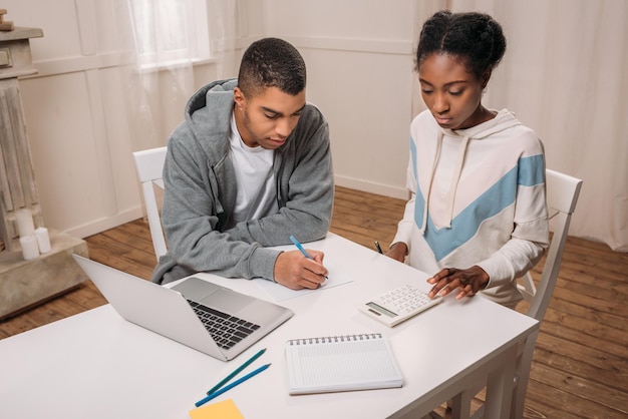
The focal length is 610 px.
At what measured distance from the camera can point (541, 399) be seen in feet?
6.29

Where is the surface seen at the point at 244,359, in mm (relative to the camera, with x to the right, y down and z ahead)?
(-118, 254, 1027)

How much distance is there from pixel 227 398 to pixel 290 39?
11.1 ft

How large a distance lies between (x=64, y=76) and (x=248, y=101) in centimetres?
193

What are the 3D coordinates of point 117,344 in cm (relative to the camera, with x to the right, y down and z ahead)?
(-35, 24, 108)

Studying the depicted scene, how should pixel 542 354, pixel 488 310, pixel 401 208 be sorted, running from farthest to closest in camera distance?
pixel 401 208
pixel 542 354
pixel 488 310

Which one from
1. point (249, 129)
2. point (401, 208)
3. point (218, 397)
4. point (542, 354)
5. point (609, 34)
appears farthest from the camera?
point (401, 208)

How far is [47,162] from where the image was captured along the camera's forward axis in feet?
9.86

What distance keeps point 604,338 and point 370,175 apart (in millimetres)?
1932

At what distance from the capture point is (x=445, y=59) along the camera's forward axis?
4.42 ft

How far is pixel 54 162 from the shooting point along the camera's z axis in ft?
9.95

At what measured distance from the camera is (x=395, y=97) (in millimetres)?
3643

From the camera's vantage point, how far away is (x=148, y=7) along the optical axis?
318 cm

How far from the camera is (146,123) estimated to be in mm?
3312

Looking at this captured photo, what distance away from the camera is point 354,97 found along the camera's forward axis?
3.84 meters

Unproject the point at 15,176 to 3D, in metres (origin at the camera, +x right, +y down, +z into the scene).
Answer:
(-1.23, -0.13, 2.51)

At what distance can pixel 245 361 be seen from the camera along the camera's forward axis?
102 cm

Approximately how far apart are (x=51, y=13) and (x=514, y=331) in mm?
2655

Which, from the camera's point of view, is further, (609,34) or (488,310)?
(609,34)

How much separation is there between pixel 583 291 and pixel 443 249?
4.45 ft

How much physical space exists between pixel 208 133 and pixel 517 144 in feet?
2.39

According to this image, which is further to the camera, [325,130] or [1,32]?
[1,32]

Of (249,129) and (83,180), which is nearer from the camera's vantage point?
(249,129)
